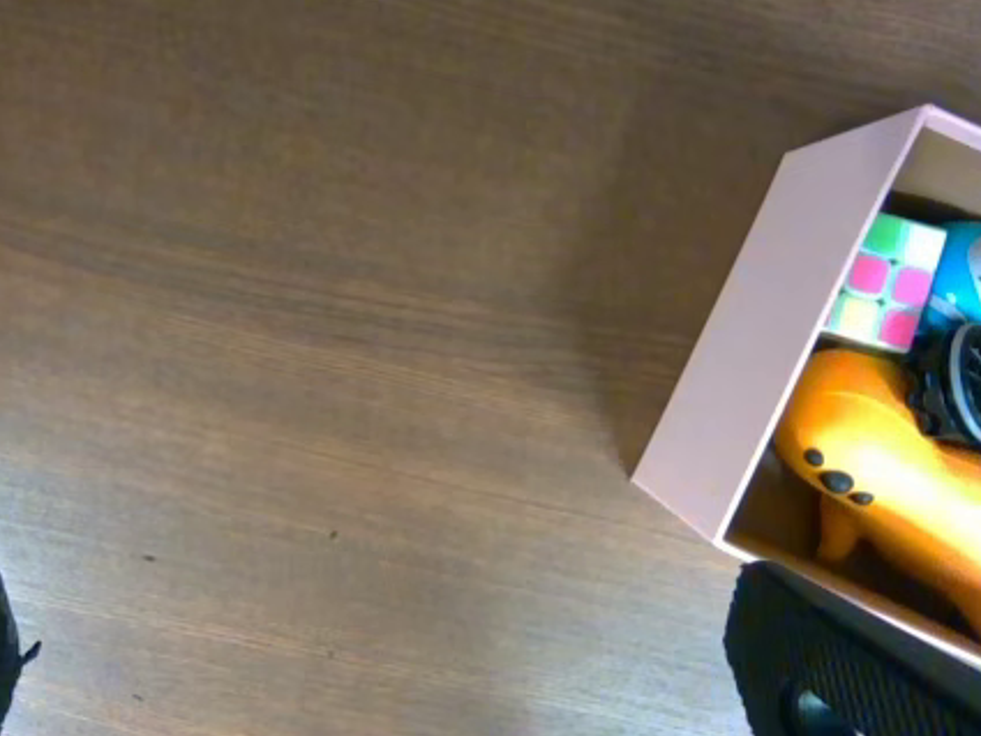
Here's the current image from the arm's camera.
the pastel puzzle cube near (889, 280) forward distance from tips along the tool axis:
23.7 centimeters
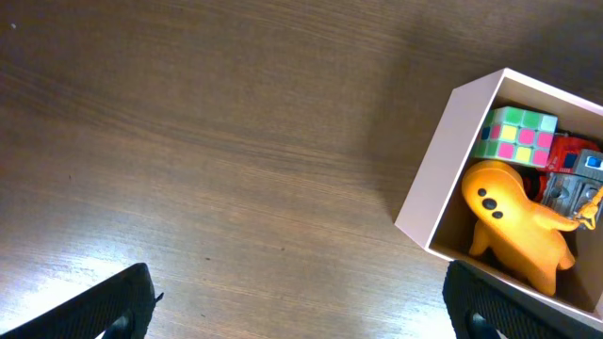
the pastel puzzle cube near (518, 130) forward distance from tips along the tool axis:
24.3 centimeters
